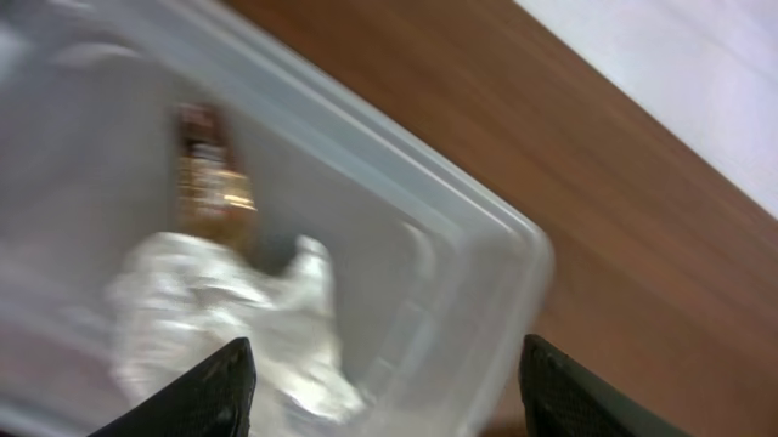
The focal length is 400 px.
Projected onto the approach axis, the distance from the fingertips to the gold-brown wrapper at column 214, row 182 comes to 16.1 cm.
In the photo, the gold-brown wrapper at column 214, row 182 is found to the left of the gripper.
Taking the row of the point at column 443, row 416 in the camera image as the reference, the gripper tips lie above it.
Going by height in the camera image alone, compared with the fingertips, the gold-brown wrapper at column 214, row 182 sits higher.
